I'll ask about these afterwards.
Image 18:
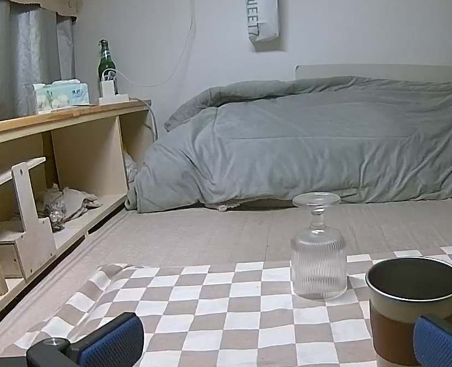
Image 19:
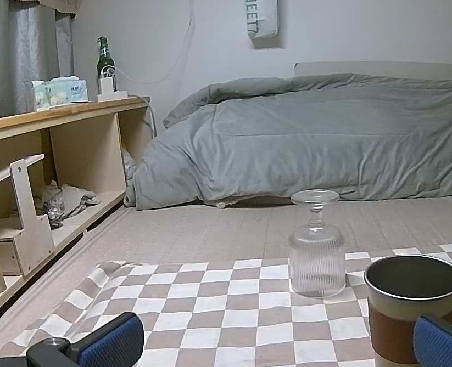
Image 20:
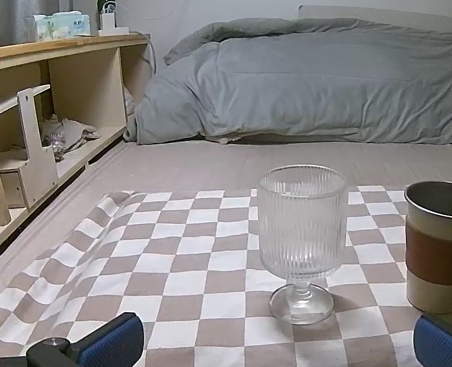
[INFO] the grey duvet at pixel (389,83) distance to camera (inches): 45.4
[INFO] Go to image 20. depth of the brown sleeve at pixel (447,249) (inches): 11.6
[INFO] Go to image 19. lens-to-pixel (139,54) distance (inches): 60.7
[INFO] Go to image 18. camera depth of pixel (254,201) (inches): 47.0
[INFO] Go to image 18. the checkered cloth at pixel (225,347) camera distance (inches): 16.3
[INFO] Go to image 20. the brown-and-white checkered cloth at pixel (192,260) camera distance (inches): 17.7
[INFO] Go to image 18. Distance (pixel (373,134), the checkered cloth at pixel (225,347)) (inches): 37.5
